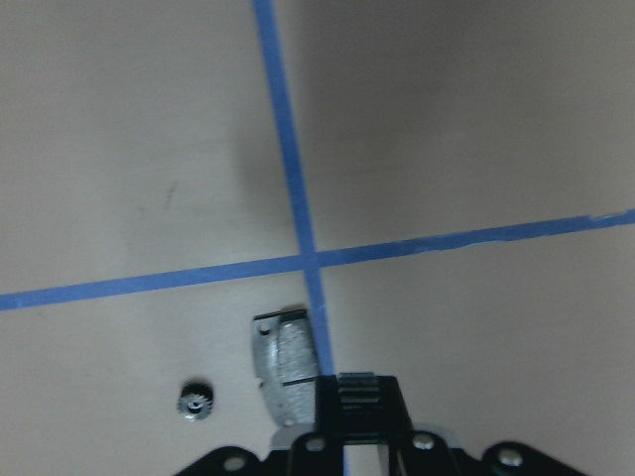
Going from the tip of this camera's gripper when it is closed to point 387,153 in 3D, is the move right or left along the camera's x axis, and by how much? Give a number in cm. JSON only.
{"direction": "right", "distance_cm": 2.4}

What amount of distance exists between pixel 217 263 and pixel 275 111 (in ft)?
0.291

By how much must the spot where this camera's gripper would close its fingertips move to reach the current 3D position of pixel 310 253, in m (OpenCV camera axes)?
(-0.018, -0.050, 0.102)

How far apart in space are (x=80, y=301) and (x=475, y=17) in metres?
0.259

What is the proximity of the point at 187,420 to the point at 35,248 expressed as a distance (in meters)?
0.135

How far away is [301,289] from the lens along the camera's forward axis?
26.9 cm

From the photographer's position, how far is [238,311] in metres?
0.268

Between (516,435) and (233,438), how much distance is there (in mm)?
198

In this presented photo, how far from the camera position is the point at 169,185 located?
0.789ft

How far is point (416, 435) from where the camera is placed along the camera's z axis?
0.116m

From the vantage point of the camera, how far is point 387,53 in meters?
0.234

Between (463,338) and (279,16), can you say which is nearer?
(279,16)

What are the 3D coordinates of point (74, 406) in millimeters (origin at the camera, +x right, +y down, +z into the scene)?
(-146, 99, 274)

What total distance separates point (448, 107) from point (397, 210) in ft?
0.203

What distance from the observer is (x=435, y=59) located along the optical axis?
23.8cm

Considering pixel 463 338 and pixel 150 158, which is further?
pixel 463 338

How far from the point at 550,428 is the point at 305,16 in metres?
0.317

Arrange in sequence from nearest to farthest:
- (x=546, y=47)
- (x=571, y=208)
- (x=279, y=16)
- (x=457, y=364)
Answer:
(x=279, y=16), (x=546, y=47), (x=571, y=208), (x=457, y=364)

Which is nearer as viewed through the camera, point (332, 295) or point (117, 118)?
point (117, 118)

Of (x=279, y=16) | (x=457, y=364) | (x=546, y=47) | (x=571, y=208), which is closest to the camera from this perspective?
(x=279, y=16)

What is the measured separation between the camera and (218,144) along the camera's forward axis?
0.779 feet

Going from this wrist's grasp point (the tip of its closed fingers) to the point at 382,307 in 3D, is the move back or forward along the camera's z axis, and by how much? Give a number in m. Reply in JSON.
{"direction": "forward", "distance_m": 0.119}

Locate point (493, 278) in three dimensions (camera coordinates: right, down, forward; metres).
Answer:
(0.107, 0.024, 0.284)

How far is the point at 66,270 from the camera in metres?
0.248

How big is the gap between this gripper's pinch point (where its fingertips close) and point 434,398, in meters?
0.166

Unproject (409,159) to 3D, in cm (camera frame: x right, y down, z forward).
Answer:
(4.9, -4.4, 25.3)

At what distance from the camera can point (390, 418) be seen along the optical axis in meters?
0.128
